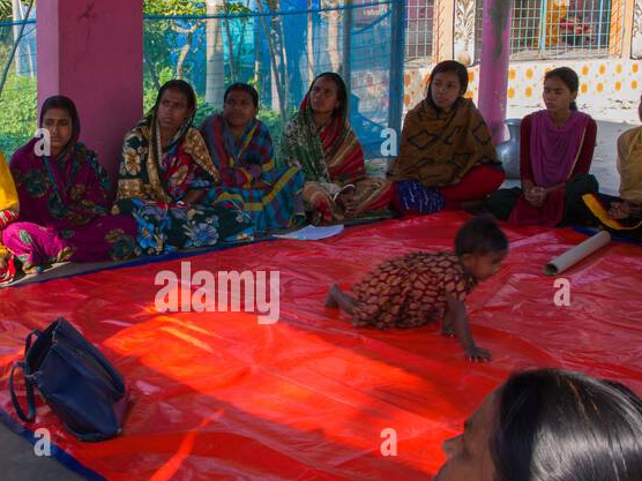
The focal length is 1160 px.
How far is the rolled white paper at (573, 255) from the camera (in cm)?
630.1
